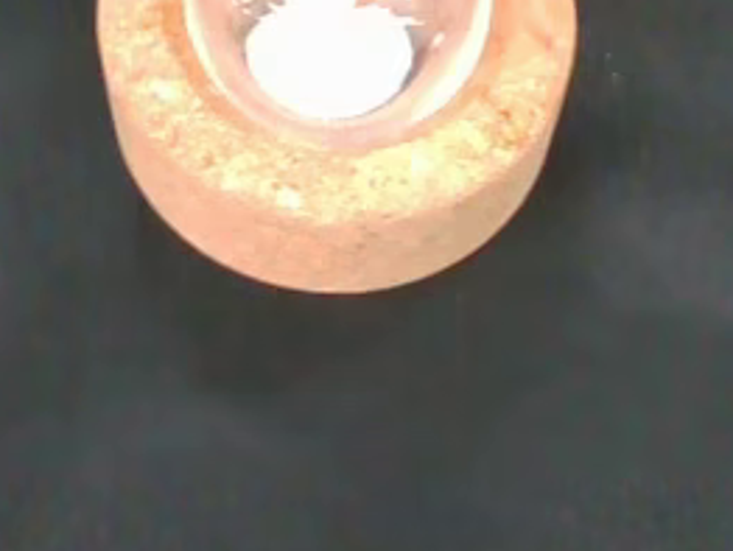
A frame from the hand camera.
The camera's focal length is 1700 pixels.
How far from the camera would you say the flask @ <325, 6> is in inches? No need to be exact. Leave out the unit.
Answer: 10
